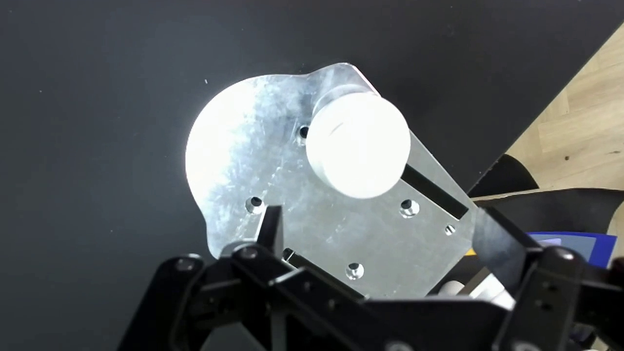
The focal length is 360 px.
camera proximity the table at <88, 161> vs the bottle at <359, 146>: the bottle
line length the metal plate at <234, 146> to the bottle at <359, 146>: 13 cm
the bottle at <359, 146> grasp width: 5 cm
